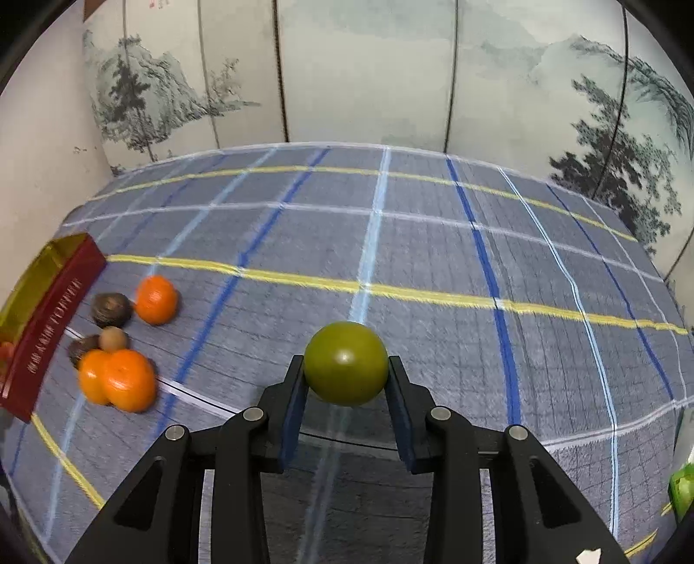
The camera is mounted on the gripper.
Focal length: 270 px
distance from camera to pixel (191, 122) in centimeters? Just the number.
89.1
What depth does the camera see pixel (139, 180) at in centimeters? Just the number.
43.0
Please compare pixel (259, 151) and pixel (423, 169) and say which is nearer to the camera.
pixel (423, 169)
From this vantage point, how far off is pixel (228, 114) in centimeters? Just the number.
80.7
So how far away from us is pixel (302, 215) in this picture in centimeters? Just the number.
26.2
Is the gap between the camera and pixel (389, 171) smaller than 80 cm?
yep
